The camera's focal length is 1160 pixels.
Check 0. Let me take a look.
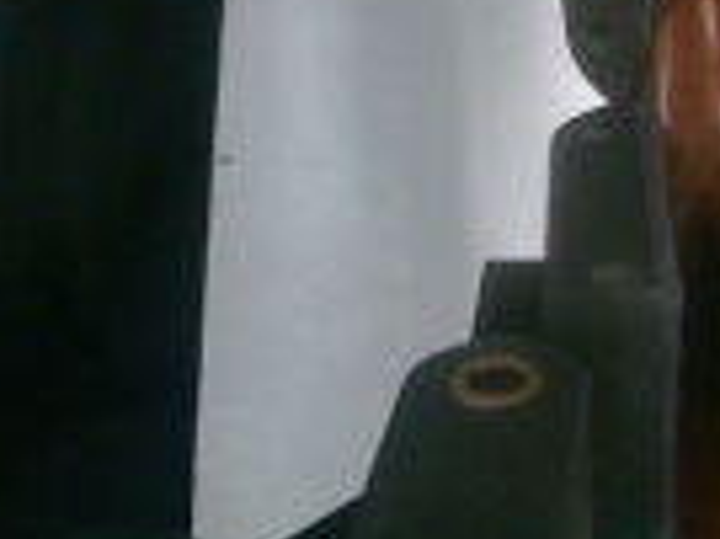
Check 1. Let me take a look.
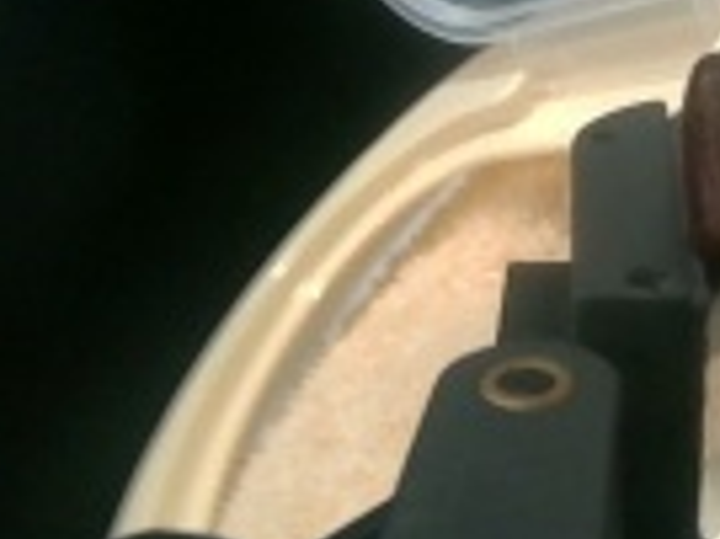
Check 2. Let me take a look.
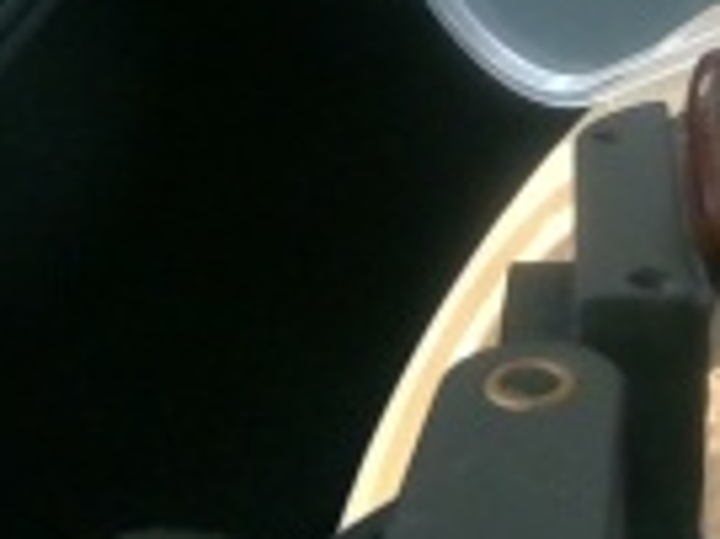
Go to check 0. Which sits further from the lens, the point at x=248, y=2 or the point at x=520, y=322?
The point at x=248, y=2.
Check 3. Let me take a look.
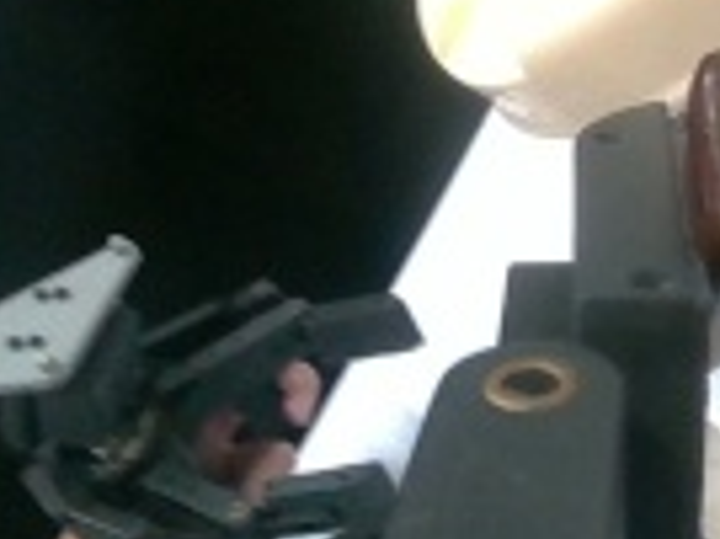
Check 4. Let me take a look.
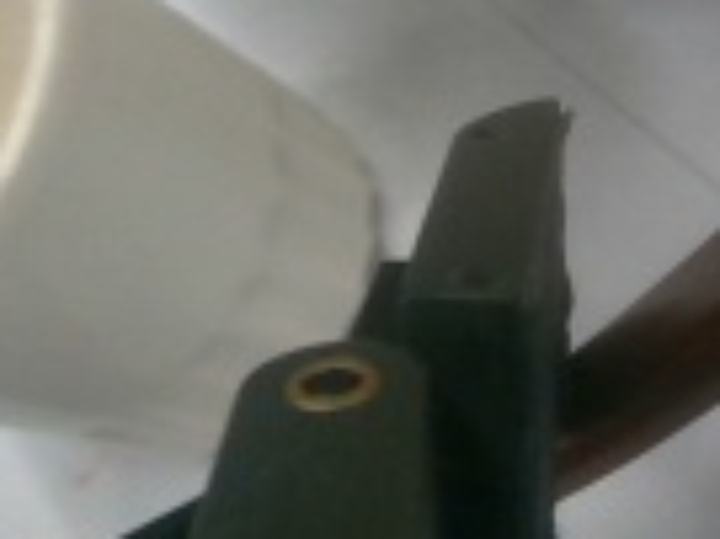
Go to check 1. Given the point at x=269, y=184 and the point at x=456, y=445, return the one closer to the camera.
The point at x=456, y=445.
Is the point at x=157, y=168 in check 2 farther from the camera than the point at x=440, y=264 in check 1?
Yes.
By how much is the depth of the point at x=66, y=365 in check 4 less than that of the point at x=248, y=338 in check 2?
117.2 cm.
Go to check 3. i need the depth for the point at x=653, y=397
7.9 cm.
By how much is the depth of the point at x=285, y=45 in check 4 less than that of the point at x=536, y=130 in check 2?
123.6 cm.
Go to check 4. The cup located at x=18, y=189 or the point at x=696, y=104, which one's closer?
The cup located at x=18, y=189.
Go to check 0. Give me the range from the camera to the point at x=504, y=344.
7.3 cm.
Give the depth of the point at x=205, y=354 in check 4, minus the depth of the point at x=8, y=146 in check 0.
-14.6 cm.
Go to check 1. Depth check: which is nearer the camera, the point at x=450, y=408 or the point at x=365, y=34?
The point at x=450, y=408.
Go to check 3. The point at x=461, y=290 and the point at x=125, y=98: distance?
77.1 cm.
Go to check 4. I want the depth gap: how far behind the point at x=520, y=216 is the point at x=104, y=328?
7.1 cm.
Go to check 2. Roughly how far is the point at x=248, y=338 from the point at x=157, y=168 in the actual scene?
20.8 cm.
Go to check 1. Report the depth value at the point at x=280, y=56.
138.7 cm.
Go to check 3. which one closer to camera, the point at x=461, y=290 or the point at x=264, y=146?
The point at x=461, y=290.
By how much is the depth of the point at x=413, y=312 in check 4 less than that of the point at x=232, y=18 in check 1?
127.8 cm.
